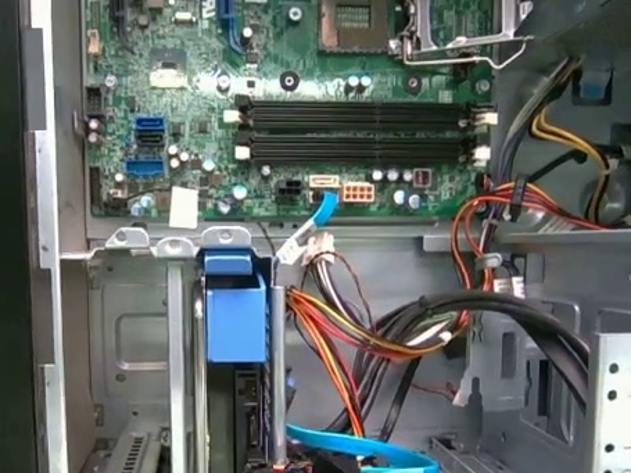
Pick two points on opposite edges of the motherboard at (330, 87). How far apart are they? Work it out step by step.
Actual size ≈ 24.5 cm
Edge pixels: (86, 87), (491, 87)
Apparent size = 491 - 86 = 405 px
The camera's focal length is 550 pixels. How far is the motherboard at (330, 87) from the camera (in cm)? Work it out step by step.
Distance = focal length · actual size / apparent size = 550 · 24.5 / 405 = 33.3 cm
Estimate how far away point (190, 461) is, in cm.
20.8
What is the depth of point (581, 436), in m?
0.259
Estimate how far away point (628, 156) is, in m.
0.346
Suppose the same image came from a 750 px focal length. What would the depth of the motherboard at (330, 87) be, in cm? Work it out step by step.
Distance = focal length · actual size / apparent size = 750 · 24.5 / 405 = 45.4 cm
